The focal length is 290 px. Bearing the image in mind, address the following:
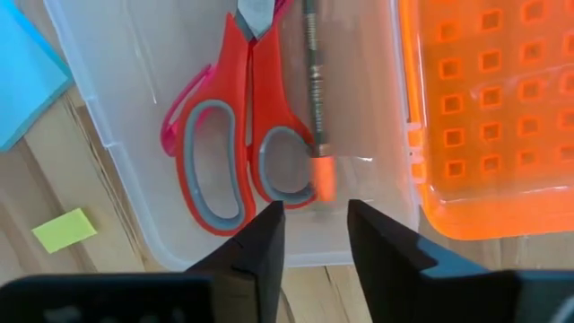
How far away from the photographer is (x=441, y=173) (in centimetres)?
15.1

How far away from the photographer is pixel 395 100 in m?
0.14

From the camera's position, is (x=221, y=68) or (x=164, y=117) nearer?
(x=221, y=68)

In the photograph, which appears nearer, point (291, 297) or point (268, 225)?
point (268, 225)

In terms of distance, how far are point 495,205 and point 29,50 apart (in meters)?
0.26

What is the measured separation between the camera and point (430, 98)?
139mm

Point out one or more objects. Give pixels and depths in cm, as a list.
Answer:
- thin pencil (312, 81): 13.5 cm

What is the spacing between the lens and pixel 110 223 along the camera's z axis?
18.9 centimetres

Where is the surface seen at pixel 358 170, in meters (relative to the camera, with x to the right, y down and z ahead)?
(0.036, 0.004, 0.156)

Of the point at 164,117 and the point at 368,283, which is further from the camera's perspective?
the point at 164,117

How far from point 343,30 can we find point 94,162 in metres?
0.16

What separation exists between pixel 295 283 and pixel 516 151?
145 millimetres

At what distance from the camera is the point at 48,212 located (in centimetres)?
19.2

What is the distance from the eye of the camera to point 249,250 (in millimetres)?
67

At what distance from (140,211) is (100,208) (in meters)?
0.03

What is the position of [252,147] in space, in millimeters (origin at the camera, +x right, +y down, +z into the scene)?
(-17, -7, 129)

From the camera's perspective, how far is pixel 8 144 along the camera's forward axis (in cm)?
17.5

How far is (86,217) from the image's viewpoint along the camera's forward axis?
189 millimetres
